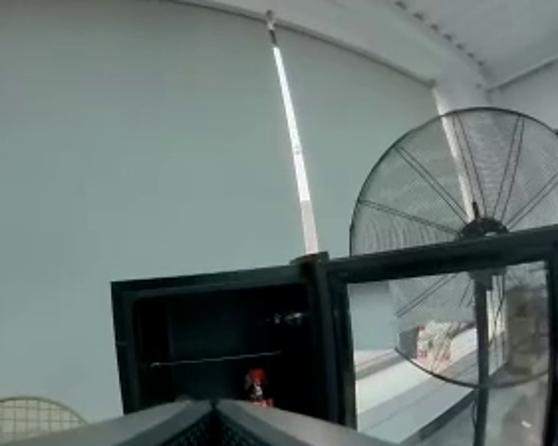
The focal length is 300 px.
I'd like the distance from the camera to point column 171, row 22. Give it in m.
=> 1.42
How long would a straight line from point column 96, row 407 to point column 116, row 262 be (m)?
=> 0.56
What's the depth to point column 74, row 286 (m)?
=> 0.89
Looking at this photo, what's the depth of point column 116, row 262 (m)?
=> 1.00
